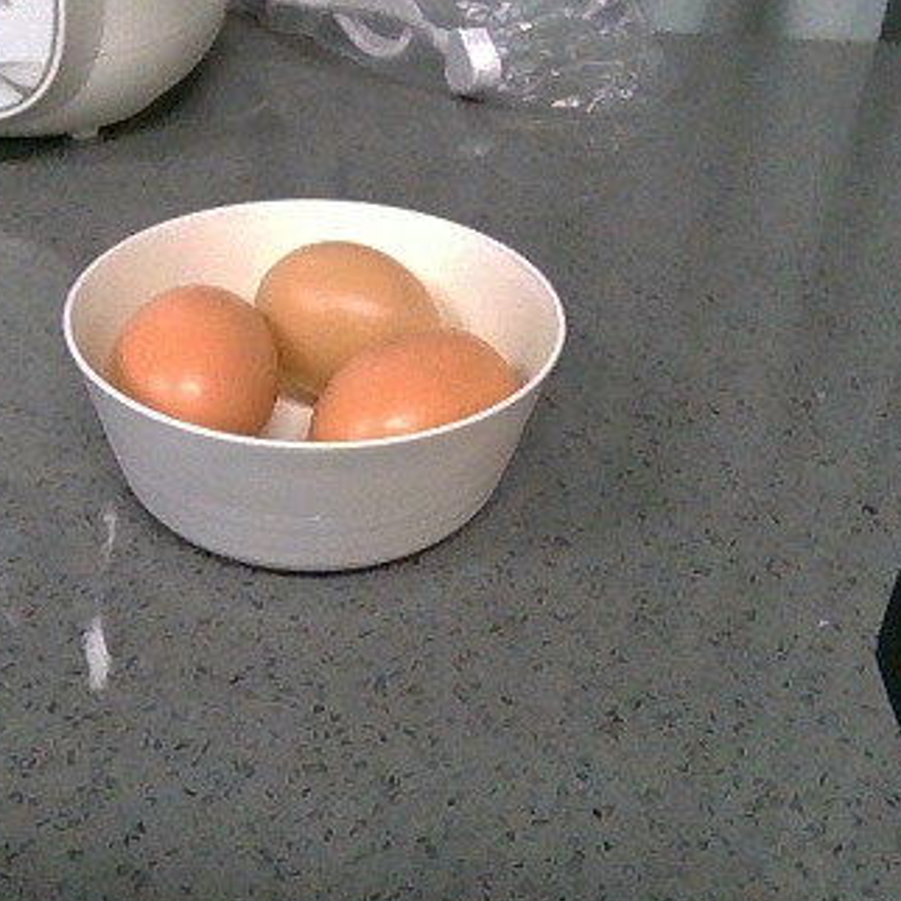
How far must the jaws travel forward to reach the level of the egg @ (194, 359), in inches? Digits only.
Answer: 6.0
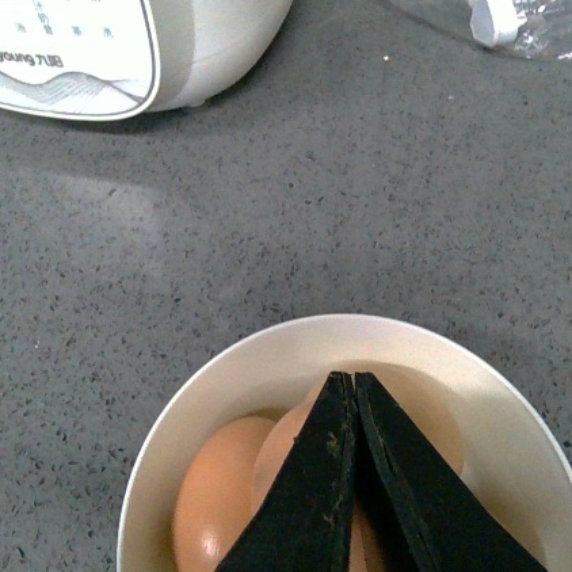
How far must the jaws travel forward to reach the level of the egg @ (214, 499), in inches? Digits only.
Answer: 0.8
